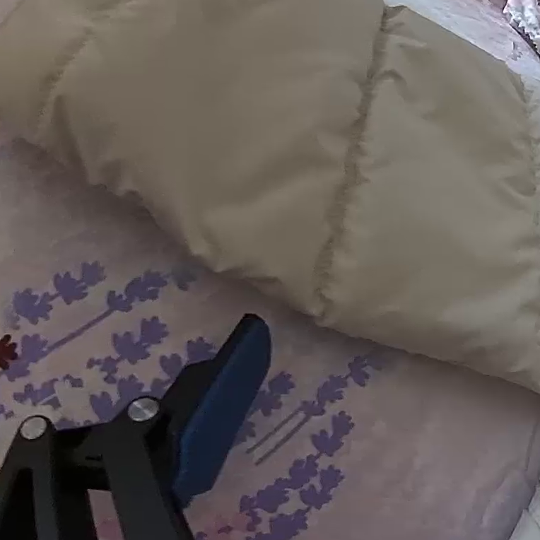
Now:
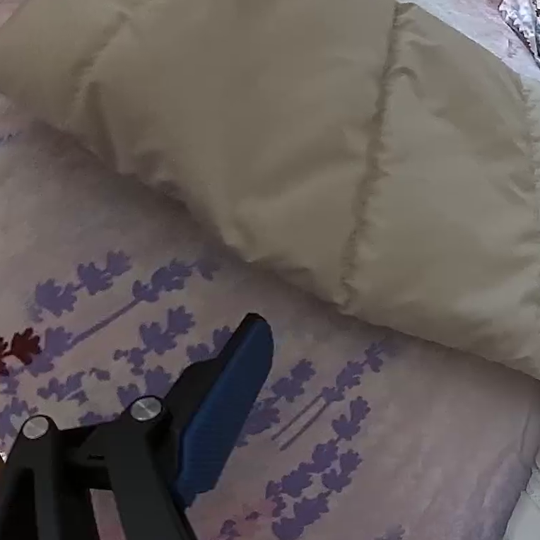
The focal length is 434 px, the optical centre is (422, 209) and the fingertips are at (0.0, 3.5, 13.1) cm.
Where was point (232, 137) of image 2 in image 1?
[199, 146]
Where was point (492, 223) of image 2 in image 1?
[485, 228]
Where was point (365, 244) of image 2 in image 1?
[342, 253]
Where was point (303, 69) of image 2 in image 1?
[277, 75]
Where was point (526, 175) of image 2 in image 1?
[525, 178]
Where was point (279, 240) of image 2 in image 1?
[248, 250]
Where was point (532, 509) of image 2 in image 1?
[533, 530]
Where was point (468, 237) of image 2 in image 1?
[459, 243]
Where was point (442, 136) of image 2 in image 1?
[430, 140]
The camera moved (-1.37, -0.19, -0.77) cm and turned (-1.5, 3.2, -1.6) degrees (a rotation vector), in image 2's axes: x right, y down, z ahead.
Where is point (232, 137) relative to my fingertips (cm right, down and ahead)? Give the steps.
Match in image 1: (199, 146)
Lens distortion: too large to triangulate
Estimated depth ~ 10.8 cm
Right of the camera ~ -5.1 cm
Down from the camera ~ -1.9 cm
Offset = (right, down, depth) - fingertips = (-5.1, -1.9, 10.8) - (0.0, 3.5, 13.1) = (-5.1, -5.4, -2.3) cm
If I closed now, would that point be between the fingertips? no
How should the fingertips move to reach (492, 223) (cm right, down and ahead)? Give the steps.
Match in image 1: (485, 228)
Lens distortion: small
Corrected for the turn = (485, 228) rotated by (1.5, -3.2, 1.6) degrees = (460, 218)
Parallax in x = 460 - 492 = -32 px
Pixels from centre = 460 - 422 = 38 px
Depth = (focal length * move right - pixels from centre * move ahead) / parallax = (434 * (-1.37) - 38 * (-0.77)) / (-32) = (-594.58 - (-29.26)) / (-32) = -565.32 / (-32) = 17.7 cm
Right of the camera = (x - centre x) * depth / focal length = (492 - 422) * 17.7 / 434 = 2.9 cm
Down from the camera = (y - centre y) * depth / focal length = (223 - 209) * 17.7 / 434 = 0.6 cm
Offset = (right, down, depth) - fingertips = (2.9, 0.6, 17.7) - (0.0, 3.5, 13.1) = (2.9, -2.9, 4.6) cm
If I closed now, would that point be between the fingertips? no
